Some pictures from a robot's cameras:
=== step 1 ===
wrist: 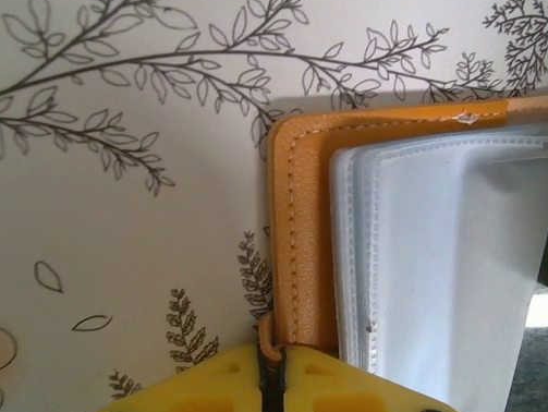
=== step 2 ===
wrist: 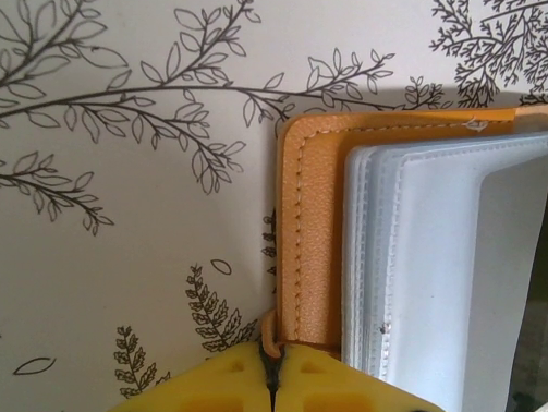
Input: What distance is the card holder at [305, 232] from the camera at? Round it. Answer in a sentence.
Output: In this image, the depth of the card holder at [305, 232] is roughly 9 cm.
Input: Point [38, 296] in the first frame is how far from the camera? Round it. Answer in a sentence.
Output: The camera is separated from point [38, 296] in the first frame by 7 cm.
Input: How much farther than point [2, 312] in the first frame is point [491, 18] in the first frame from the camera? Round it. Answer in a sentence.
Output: Depth-wise, point [491, 18] in the first frame exceeds point [2, 312] in the first frame by 2 cm.
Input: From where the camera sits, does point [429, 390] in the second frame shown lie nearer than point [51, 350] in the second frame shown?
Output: no
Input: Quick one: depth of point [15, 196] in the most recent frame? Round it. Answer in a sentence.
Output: Relative to the camera, point [15, 196] in the most recent frame sits at a depth of 7 cm.
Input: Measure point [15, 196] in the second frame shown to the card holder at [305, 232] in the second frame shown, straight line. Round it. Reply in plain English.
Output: Straight-line distance, point [15, 196] in the second frame shown to the card holder at [305, 232] in the second frame shown: 5 cm.
